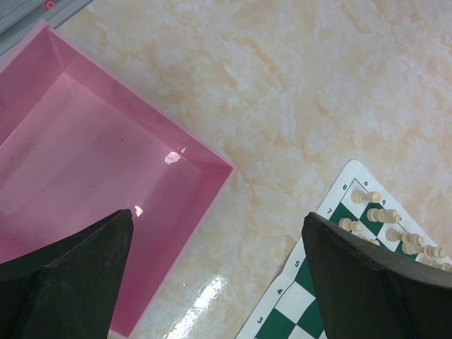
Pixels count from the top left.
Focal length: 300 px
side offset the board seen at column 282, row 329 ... right 8 centimeters
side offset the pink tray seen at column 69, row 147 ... left 13 centimeters
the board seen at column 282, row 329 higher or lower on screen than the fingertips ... lower
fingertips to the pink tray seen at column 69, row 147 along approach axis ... 11 centimeters
